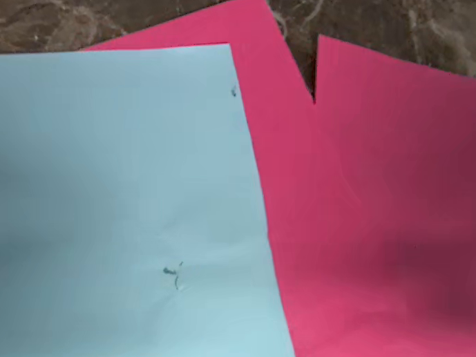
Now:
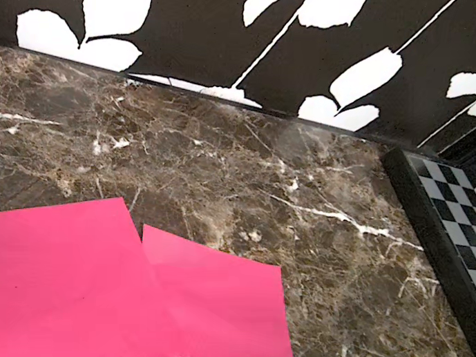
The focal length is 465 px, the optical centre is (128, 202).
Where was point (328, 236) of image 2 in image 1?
out of view
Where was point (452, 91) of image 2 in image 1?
out of view
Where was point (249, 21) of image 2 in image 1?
out of view
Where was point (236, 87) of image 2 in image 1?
out of view
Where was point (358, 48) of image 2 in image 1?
out of view
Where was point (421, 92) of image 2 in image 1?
out of view
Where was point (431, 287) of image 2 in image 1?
out of view
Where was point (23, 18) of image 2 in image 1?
out of view
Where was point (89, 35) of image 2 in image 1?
out of view
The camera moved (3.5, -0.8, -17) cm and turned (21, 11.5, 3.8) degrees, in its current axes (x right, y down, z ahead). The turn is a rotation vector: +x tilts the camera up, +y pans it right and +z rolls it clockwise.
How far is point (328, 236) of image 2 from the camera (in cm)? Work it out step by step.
Match in image 1: out of view, so can't triangulate
Estimated depth: about 51.8 cm
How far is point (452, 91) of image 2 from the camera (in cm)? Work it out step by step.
Match in image 1: out of view, so can't triangulate
Estimated depth: about 66.9 cm
